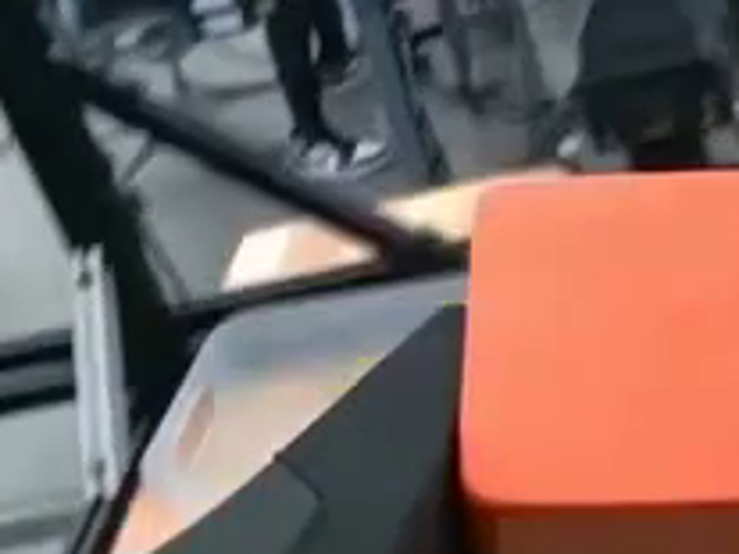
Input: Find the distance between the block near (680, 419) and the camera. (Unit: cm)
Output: The depth is 7.5 centimeters.
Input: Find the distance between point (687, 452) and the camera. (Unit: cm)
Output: The depth is 7.3 centimeters.
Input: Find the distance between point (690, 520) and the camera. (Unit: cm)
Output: The depth is 7.3 centimeters.
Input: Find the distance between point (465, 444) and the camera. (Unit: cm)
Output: The depth is 7.9 centimeters.
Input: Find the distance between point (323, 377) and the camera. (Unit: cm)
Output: The depth is 69.4 centimeters.
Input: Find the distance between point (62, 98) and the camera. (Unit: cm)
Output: The depth is 70.8 centimeters.
